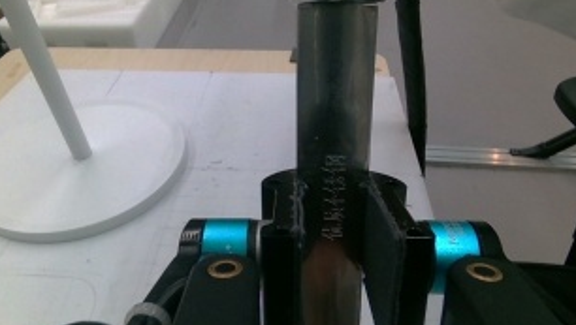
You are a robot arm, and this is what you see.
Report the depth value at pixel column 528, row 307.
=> I'd estimate 59 millimetres.
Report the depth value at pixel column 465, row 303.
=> I'd estimate 62 millimetres.
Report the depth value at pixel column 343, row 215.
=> I'd estimate 92 millimetres.
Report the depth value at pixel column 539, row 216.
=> I'd estimate 1174 millimetres.
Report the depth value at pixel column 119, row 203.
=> I'd estimate 368 millimetres.
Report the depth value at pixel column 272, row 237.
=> I'd estimate 73 millimetres.
